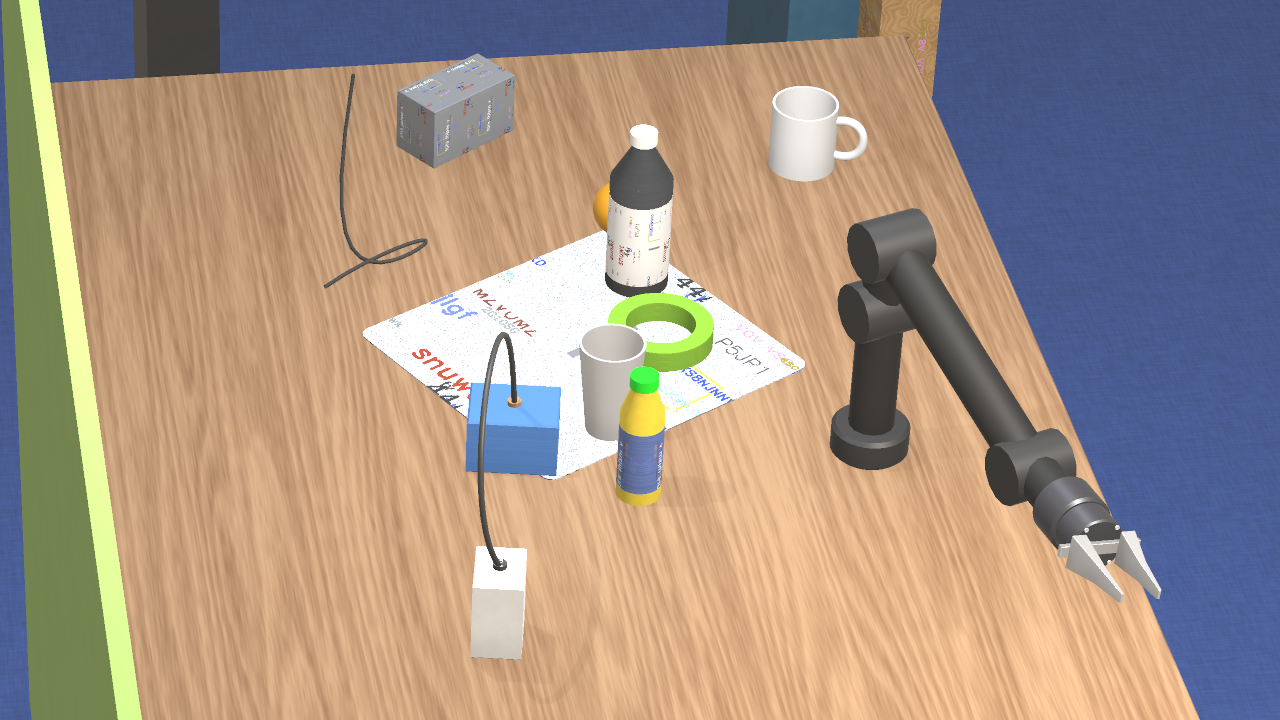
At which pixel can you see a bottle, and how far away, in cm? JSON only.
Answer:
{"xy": [641, 440], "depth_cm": 469.3}

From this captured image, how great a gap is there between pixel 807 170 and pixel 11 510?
148.6 cm

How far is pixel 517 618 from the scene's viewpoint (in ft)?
14.740

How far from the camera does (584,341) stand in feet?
15.743

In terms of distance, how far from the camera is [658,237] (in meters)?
5.009

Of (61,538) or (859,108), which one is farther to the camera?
(859,108)

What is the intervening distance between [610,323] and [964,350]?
0.496 meters

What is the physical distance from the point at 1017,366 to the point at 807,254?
300 millimetres

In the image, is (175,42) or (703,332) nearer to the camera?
(703,332)

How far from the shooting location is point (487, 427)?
4.738 meters

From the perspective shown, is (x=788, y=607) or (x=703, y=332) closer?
(x=788, y=607)

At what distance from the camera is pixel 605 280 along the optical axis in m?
5.067

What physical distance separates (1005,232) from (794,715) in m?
2.504

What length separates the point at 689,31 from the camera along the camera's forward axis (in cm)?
732.2

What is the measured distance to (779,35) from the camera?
668.7 cm

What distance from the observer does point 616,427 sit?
481.7cm

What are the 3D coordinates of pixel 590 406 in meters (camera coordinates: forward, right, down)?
(4.808, -0.052, 0.049)

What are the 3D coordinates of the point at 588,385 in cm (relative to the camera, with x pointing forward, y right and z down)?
(479.2, -5.4, 2.7)
